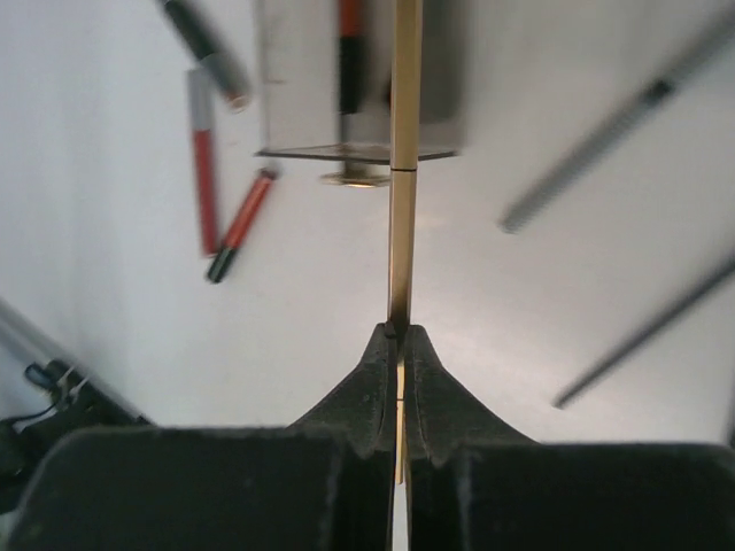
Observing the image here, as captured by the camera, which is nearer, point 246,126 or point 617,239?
point 617,239

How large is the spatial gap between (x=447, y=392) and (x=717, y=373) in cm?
18.3

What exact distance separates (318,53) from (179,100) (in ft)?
0.44

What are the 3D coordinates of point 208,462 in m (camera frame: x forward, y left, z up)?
(0.033, 0.010, -0.012)

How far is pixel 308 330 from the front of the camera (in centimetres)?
35.1

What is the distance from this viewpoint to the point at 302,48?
297mm

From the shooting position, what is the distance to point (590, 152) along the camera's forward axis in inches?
8.45

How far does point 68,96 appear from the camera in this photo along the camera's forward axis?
455mm

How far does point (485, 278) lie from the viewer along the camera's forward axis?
264 mm

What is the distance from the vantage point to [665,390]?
0.731 feet

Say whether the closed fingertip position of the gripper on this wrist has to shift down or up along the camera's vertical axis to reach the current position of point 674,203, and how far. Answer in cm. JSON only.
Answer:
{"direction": "up", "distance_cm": 4.8}

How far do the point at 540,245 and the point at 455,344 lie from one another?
0.08 m

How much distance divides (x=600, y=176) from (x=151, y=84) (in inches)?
13.08

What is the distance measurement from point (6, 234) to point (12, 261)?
0.101 ft

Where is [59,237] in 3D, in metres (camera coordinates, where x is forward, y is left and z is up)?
(0.527, 0.312, 0.039)

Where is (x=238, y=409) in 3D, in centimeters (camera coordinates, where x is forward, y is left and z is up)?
(42.1, 10.6, -11.1)

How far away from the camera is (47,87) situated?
18.54 inches

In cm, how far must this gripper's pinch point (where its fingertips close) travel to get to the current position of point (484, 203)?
12.8

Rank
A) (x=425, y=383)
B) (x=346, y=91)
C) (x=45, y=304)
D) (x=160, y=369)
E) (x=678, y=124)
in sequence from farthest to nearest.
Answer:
(x=45, y=304)
(x=160, y=369)
(x=346, y=91)
(x=678, y=124)
(x=425, y=383)

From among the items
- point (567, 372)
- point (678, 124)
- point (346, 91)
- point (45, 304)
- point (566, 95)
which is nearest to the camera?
point (678, 124)

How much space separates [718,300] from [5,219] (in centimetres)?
68.4

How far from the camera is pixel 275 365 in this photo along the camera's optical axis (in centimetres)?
38.0

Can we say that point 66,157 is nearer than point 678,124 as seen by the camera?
No

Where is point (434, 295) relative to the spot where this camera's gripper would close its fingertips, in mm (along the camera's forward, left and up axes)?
(136, -29, 5)

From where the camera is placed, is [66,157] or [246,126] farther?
[66,157]

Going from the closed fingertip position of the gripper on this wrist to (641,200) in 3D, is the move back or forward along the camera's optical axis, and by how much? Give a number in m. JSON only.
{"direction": "forward", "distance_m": 0.061}

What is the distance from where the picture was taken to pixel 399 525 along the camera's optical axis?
0.07 meters
